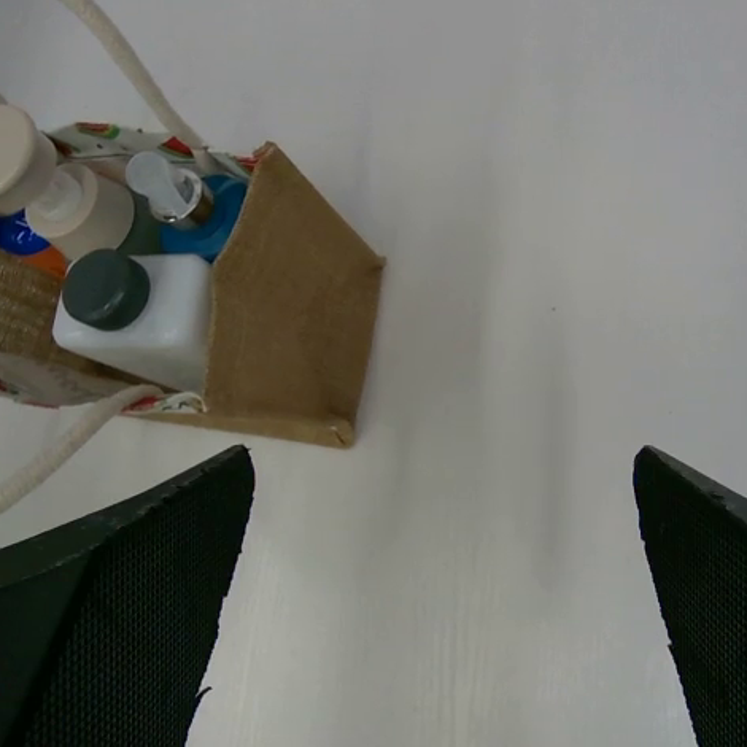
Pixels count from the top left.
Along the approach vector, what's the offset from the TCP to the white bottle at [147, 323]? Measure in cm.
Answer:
11.5 cm
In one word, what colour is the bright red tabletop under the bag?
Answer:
White
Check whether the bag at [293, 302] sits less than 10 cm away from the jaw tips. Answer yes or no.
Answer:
no
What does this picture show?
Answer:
A bag with rope handles holding several bottles sits on a white surface, with two dark gripper fingers at the bottom of the view.
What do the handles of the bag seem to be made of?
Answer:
Thick cord or rope
